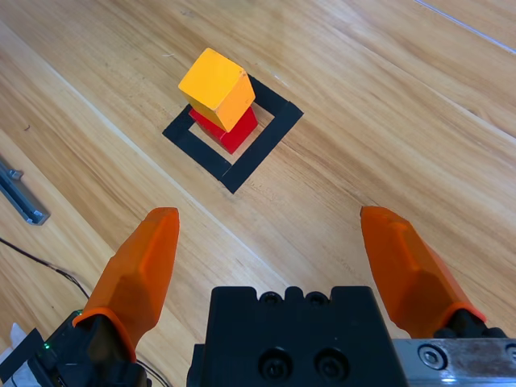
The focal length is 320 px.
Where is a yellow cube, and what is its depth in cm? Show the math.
Location: (215, 86)
Edge pixels: (190, 67), (246, 109)
Size in pixels = √((246 - 190)² + (109 - 67)²) = 70 px
Physical size ≈ 5.3 cm
Distance = focal length × physical size / size in pixels = 320 × 5.3 / 70 = 24.2 cm
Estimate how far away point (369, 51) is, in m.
0.30
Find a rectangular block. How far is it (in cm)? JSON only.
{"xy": [231, 140], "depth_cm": 28.8}
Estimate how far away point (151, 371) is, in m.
0.28
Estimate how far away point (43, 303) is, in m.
0.31
